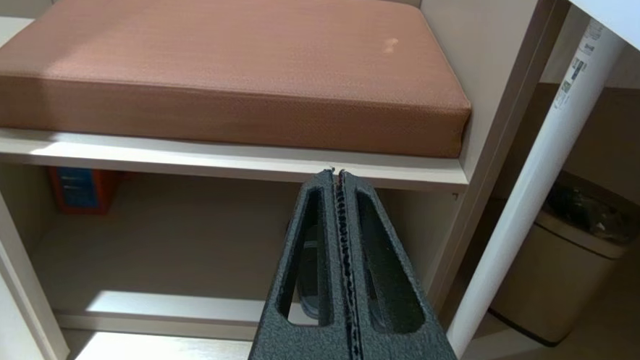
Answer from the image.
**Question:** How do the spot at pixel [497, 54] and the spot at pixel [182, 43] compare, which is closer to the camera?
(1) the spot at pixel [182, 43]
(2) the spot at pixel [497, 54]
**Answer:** 2

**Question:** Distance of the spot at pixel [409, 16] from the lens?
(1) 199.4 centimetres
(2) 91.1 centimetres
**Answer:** 2

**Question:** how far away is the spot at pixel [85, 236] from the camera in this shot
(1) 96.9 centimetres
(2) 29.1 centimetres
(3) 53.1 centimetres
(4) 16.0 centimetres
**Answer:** 1

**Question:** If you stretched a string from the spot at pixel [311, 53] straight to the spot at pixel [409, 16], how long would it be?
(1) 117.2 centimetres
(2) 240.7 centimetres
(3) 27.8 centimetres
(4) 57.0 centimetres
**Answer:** 3

